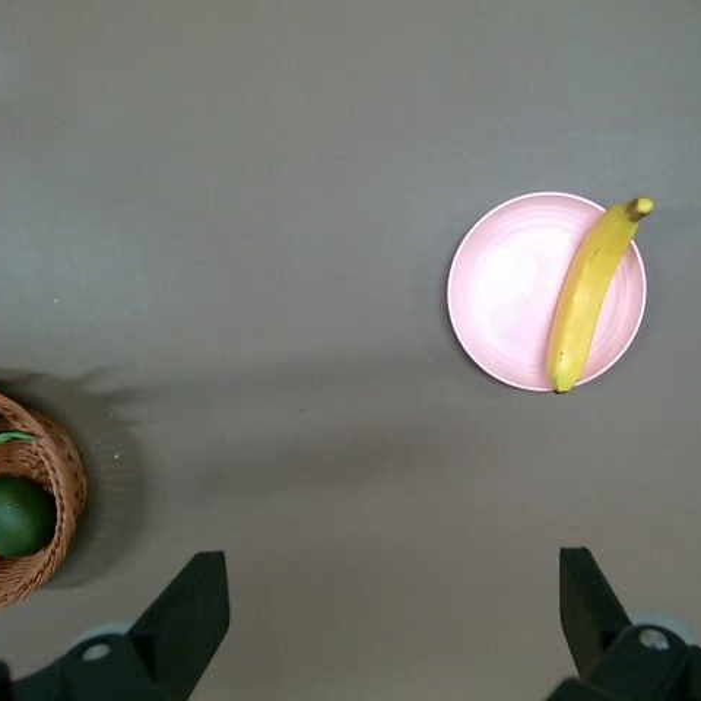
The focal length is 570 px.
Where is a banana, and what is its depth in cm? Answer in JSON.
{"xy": [595, 263], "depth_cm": 53.2}
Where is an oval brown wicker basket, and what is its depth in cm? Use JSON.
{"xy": [50, 460], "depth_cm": 55.0}
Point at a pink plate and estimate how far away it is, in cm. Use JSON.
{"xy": [510, 263], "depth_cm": 57.7}
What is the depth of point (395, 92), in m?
0.567
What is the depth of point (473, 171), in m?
0.574
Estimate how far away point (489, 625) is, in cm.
63.3
